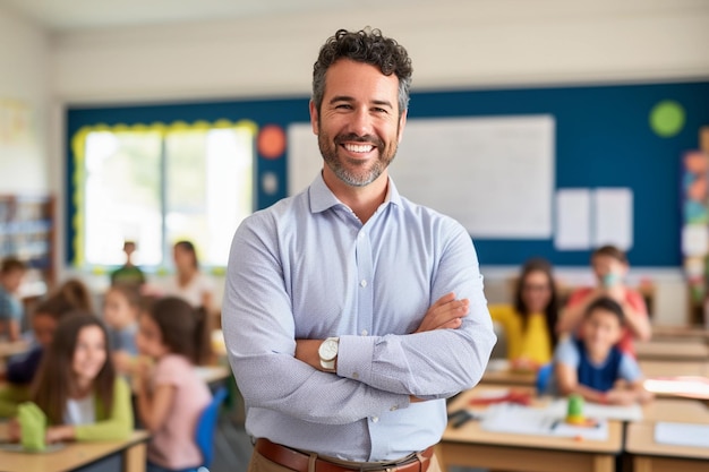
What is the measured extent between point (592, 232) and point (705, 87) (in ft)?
5.22

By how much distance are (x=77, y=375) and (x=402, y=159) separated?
5.07 m

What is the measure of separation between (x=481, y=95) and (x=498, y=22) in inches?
27.0

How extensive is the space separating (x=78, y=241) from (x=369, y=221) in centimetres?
801

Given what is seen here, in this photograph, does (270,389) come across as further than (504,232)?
No

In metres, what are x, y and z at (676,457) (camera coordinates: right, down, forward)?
(1.09, 0.75, 2.77)

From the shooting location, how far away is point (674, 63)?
720 cm

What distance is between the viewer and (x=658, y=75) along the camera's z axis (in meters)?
7.27

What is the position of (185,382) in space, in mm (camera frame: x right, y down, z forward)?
(-734, 633, 3566)

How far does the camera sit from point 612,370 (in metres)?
3.76

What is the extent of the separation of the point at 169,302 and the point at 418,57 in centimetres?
454

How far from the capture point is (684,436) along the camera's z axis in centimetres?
297

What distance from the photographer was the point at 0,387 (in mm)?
3977

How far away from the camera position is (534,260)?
16.5 feet

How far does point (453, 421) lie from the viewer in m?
3.25

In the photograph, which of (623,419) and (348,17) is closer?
(623,419)

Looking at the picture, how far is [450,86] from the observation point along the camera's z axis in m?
7.84

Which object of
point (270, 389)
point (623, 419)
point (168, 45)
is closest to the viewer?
point (270, 389)

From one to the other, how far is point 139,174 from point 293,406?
775 cm

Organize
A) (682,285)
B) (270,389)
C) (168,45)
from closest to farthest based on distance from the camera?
(270,389), (682,285), (168,45)

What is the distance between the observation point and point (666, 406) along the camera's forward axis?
357 cm

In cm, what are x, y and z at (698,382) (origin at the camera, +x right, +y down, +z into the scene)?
(176, 75, 421)

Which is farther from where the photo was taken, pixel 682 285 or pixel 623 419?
pixel 682 285
